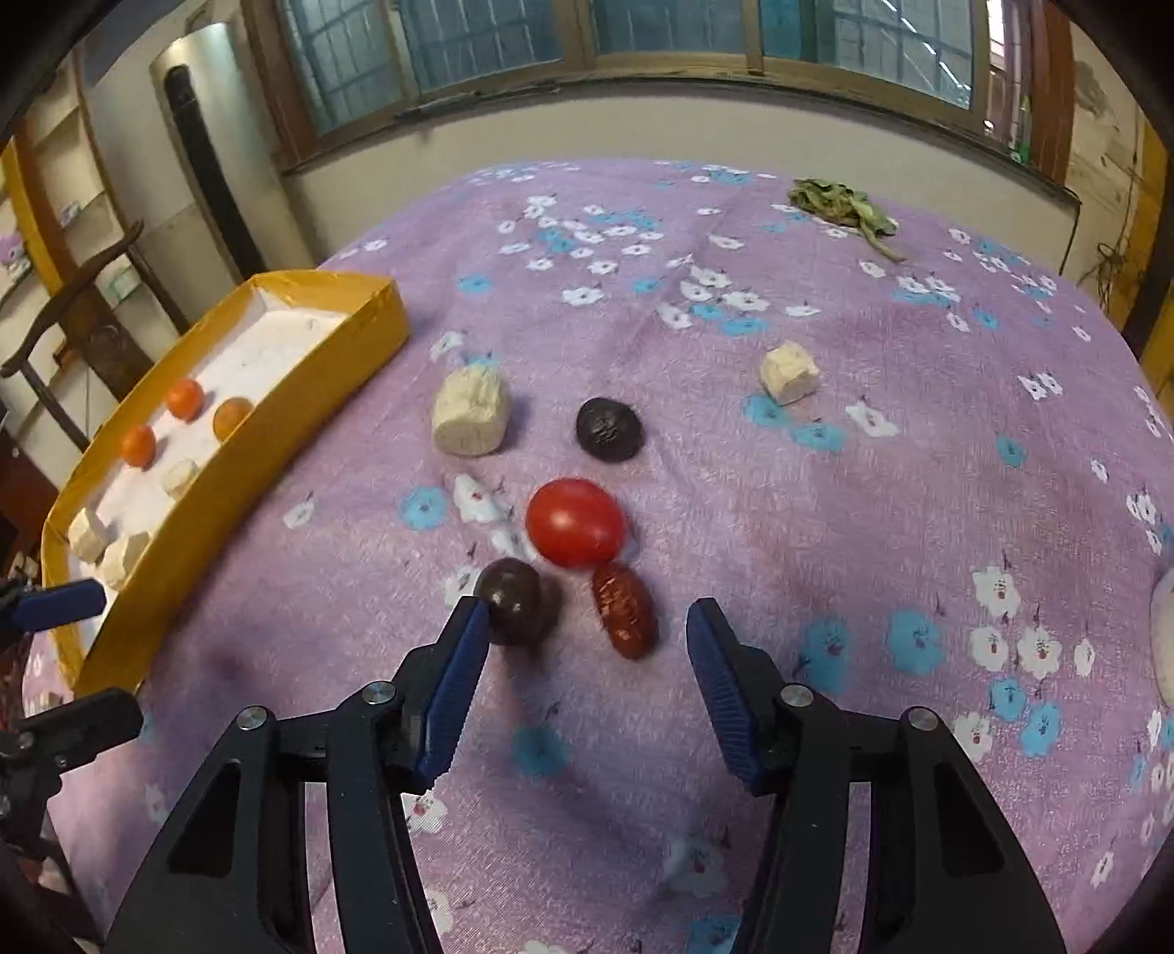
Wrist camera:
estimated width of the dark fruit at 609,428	2.7 centimeters
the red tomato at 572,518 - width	3.1 centimeters
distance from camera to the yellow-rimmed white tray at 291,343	28.3 centimeters
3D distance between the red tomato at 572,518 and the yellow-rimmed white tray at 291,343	29.3 centimeters
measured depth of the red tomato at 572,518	13.5 centimeters
